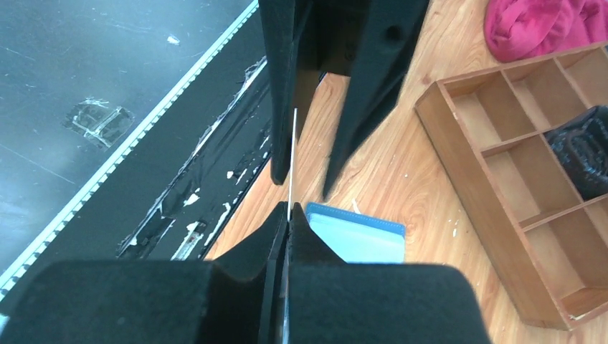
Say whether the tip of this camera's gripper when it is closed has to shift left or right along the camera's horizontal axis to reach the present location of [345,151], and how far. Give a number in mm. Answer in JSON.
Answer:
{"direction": "right", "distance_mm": 26}

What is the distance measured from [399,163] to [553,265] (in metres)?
0.19

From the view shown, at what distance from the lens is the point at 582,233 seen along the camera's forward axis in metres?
0.31

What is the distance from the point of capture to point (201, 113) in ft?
1.08

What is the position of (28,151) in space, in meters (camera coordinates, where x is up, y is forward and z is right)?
(0.018, 0.290, -0.259)

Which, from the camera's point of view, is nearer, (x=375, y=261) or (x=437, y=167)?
(x=375, y=261)

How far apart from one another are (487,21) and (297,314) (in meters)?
0.55

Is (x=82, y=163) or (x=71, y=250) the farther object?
(x=82, y=163)

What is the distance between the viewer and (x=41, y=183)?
28.1cm

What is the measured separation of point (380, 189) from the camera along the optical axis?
1.098 ft

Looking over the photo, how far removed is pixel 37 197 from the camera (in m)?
0.28

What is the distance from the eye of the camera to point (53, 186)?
11.09 inches

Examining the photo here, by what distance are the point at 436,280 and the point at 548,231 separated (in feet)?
1.34

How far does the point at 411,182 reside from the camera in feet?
1.13

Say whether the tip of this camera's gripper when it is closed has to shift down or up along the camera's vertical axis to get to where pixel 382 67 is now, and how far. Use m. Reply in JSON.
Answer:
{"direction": "up", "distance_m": 0.061}

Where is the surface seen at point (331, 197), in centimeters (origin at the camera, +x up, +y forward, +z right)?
(-2.8, 32.3, 3.2)

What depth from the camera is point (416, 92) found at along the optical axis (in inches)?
15.41

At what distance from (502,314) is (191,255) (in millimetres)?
309

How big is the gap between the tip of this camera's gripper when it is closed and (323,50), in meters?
0.09

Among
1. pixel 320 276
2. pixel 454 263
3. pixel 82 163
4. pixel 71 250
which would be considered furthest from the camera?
pixel 454 263

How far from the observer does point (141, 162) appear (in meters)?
0.30

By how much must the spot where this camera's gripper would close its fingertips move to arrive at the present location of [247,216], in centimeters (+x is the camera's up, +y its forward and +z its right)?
(-2.6, 15.3, -4.7)

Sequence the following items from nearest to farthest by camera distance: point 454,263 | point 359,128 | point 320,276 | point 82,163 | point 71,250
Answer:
point 320,276 < point 359,128 < point 71,250 < point 82,163 < point 454,263

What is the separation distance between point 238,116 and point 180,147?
7.0 cm

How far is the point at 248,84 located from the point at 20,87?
23.0 centimetres

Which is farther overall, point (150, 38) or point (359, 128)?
point (150, 38)

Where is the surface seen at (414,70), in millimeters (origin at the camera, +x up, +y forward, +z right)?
(131, 404, 149)
